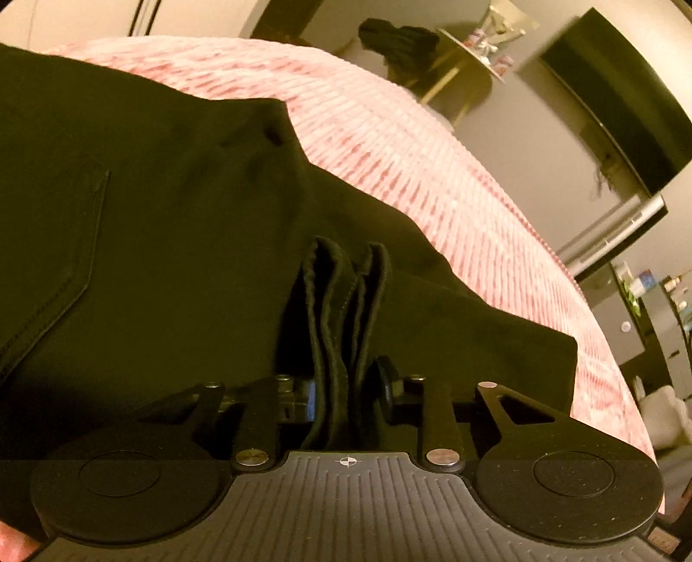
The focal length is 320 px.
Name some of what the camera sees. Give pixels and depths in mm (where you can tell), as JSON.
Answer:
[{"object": "dark screen", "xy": [619, 104]}, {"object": "black pants", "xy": [164, 225], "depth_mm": 137}, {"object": "pink ribbed bedspread", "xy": [424, 164], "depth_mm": 387}]

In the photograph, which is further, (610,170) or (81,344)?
(610,170)

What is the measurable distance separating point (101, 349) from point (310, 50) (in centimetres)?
55.9

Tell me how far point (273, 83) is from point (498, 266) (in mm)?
333

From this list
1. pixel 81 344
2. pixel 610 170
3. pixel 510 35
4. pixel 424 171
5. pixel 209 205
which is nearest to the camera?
pixel 81 344

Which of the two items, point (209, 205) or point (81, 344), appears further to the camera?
point (209, 205)

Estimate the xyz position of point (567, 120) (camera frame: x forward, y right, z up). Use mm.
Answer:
(1358, 1238, 968)

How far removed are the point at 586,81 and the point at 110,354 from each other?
6.743 feet

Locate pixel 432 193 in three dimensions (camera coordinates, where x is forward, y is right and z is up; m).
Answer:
(0.354, 0.096, 0.112)

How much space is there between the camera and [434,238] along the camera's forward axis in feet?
0.999

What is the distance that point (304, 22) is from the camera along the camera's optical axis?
1.857 meters

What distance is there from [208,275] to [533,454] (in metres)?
0.140

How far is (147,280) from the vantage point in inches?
4.85

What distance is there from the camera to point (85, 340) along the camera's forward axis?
0.317ft

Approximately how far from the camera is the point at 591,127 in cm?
129.1

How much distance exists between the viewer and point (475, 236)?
1.191 feet

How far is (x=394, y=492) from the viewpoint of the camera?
0.052m

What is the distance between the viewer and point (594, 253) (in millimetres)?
1352
